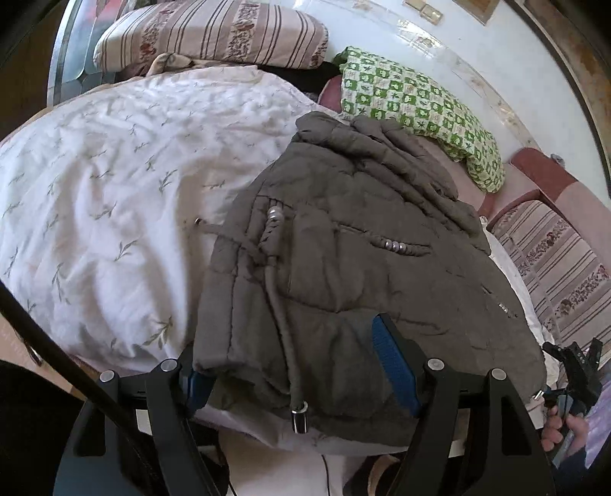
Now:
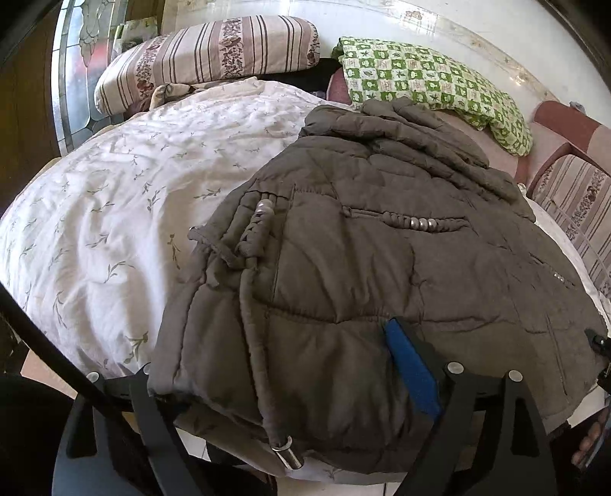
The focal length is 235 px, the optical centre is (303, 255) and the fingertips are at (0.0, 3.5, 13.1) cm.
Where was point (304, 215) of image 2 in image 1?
[306, 225]
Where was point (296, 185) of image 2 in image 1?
[299, 196]
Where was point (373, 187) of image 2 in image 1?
[358, 206]
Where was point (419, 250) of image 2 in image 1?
[392, 268]
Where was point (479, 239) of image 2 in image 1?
[439, 266]
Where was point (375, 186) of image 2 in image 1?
[359, 206]
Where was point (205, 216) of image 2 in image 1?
[214, 208]
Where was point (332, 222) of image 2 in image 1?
[328, 234]
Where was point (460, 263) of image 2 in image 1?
[423, 283]
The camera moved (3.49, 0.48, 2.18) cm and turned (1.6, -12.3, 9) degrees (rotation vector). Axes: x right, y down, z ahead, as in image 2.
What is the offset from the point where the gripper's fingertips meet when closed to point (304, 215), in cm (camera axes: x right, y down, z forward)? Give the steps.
Match in image 1: (306, 225)
Lens distortion: small
With the camera's turn undone = (306, 225) rotated by (-1.6, 12.3, -9) degrees = (353, 227)
Disparity in x = 353 − 304 = 49 px
Pixels from centre = 353 − 303 = 50 px
Depth = (focal length × move right − pixels from centre × move ahead) / disparity = (235 × 3.49 − 50 × 2.18) / 49 = (820.15 − 109) / 49 = 711.15 / 49 = 14.5 cm
Right of the camera = (x − centre x) × depth / focal length = (304 − 303) × 14.5 / 235 = 0.1 cm
Down from the camera = (y − centre y) × depth / focal length = (215 − 255) × 14.5 / 235 = -2.5 cm
From the fingertips = (right, down, depth) − fingertips = (0.1, -2.5, 14.5) − (0.0, 3.5, 13.1) = (0.1, -6.0, 1.4) cm
Would closing now pinch that exact spot? no
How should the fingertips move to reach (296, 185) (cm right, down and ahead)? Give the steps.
Match in image 1: (299, 196)
Lens distortion: small
With the camera's turn undone = (299, 196) rotated by (-1.6, 12.3, -9) degrees = (341, 199)
Disparity in x = 341 − 296 = 45 px
Pixels from centre = 341 − 303 = 38 px
Depth = (focal length × move right − pixels from centre × move ahead) / disparity = (235 × 3.49 − 38 × 2.18) / 45 = (820.15 − 82.84) / 45 = 737.31 / 45 = 16.4 cm
Right of the camera = (x − centre x) × depth / focal length = (296 − 303) × 16.4 / 235 = -0.5 cm
Down from the camera = (y − centre y) × depth / focal length = (185 − 255) × 16.4 / 235 = -4.9 cm
From the fingertips = (right, down, depth) − fingertips = (-0.5, -4.9, 16.4) − (0.0, 3.5, 13.1) = (-0.5, -8.4, 3.3) cm
Would closing now pinch that exact spot? no
